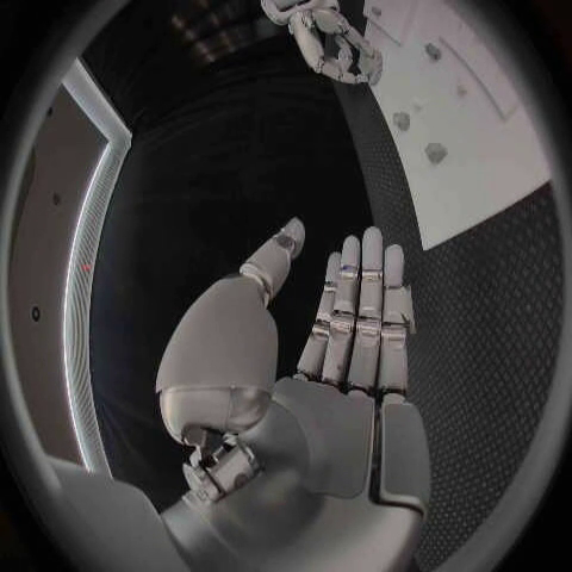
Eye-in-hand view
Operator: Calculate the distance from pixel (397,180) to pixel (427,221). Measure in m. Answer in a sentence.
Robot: The distance is about 0.091m.
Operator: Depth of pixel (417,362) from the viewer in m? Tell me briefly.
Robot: 0.191m or so.
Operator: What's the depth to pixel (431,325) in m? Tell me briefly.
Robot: 0.166m or so.
